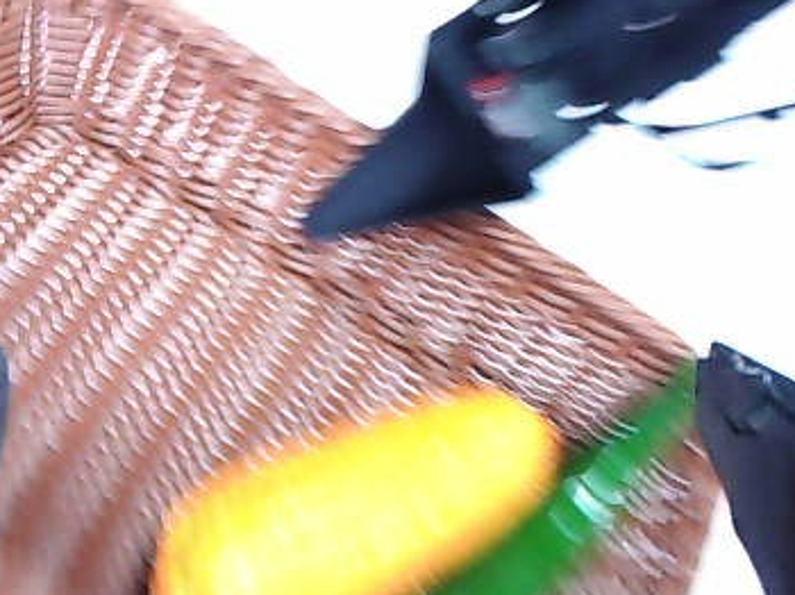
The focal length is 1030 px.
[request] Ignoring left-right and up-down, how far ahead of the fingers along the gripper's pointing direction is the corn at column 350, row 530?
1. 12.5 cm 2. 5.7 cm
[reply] 1.
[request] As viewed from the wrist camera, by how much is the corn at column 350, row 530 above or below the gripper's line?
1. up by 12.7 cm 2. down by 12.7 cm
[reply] 2.
